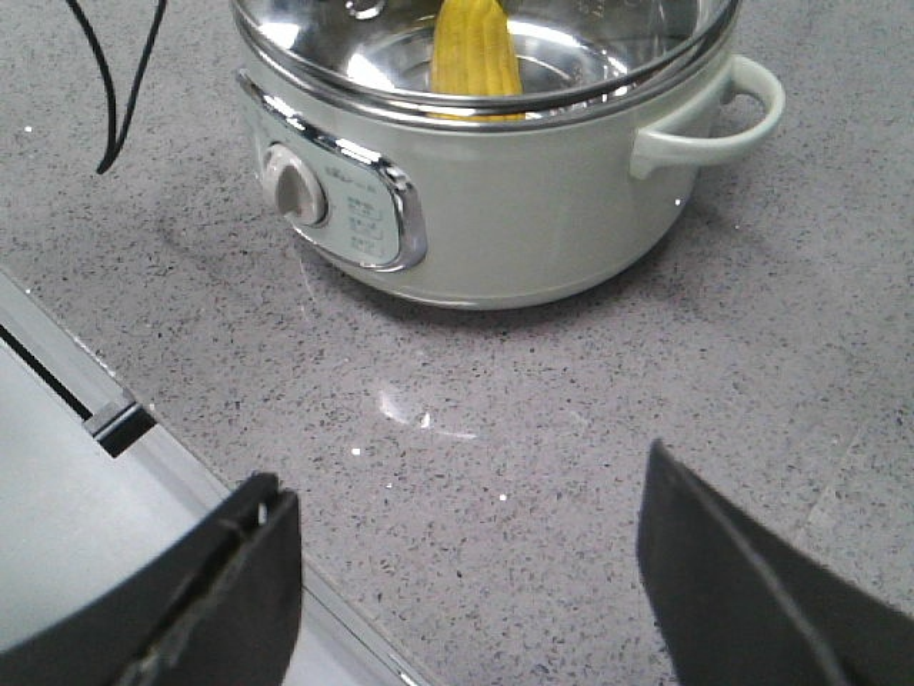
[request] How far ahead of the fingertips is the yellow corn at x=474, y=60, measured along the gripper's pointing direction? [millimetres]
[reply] 291 millimetres
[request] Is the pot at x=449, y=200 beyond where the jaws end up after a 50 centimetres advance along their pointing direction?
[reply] no
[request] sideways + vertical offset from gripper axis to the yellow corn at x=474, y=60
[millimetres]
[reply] 6 millimetres to the right, 71 millimetres up
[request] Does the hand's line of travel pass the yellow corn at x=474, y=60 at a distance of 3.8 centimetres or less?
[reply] no
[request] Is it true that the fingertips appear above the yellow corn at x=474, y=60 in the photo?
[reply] no
